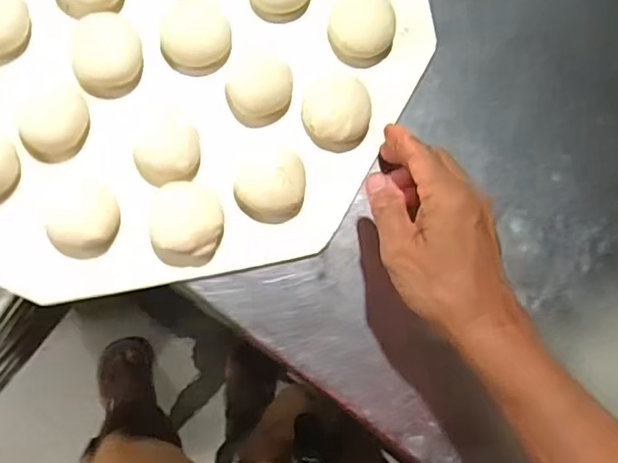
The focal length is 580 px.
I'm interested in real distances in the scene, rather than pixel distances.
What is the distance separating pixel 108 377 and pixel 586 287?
940 millimetres

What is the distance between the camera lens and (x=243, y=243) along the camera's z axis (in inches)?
16.27

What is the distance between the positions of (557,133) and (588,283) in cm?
12.2

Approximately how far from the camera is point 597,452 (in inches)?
12.26

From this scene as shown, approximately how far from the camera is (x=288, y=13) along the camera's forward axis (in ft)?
1.40

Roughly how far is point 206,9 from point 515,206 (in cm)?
27.7

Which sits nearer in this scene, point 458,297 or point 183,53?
point 458,297

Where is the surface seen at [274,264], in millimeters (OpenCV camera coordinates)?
(-26, 24, 419)

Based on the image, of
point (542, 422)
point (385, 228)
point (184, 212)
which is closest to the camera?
point (542, 422)

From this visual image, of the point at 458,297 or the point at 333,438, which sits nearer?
the point at 458,297

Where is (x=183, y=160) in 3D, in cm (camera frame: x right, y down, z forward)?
(-8.6, -4.8, 39.1)

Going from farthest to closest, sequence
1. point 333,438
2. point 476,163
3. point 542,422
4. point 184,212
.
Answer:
point 333,438
point 476,163
point 184,212
point 542,422

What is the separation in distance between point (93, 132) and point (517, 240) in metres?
0.33

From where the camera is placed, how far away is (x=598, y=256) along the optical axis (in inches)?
18.23

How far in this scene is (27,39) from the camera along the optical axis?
39.7cm

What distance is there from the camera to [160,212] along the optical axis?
1.297 feet

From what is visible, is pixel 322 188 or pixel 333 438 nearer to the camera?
pixel 322 188

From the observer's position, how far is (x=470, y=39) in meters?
0.46

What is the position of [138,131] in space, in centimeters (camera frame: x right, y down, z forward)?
(-12.1, -7.0, 40.2)

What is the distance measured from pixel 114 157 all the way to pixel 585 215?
36.2cm

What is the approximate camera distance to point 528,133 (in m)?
0.47

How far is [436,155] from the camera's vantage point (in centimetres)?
38.1

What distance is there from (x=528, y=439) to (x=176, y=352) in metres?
0.95
